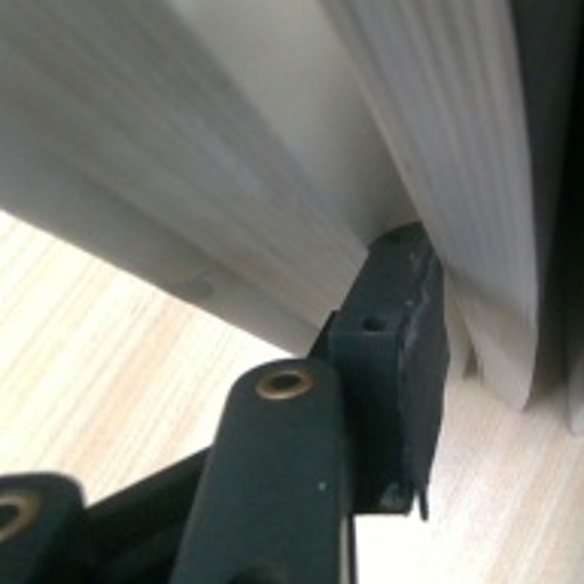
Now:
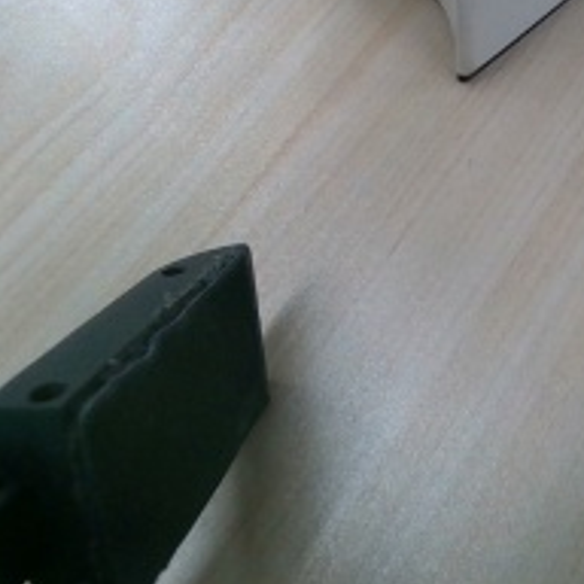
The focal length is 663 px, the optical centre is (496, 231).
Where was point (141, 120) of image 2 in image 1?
hidden
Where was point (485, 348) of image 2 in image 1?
[548, 470]
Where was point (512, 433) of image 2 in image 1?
[565, 512]
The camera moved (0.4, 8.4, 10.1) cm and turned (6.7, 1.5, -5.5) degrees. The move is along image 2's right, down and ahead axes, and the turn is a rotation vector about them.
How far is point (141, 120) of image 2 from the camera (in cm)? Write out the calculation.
In image 1: hidden, so can't triangulate
Depth ≈ 12.2 cm
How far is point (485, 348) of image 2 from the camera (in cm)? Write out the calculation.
In image 1: (548, 470)
Lens distortion: small
With the camera's turn undone = (548, 470) rotated by (-6.7, -1.5, 5.5) degrees = (505, 565)
Shift in y = 565 − 348 = 217 px
Pixels from centre = 565 − 231 = 334 px
Depth = (focal length × move down − pixels from centre × move ahead) / shift = (663 × 8.4 − 334 × 10.1) / 217 = (5569.2 − 3373.4) / 217 = 2195.8 / 217 = 10.1 cm
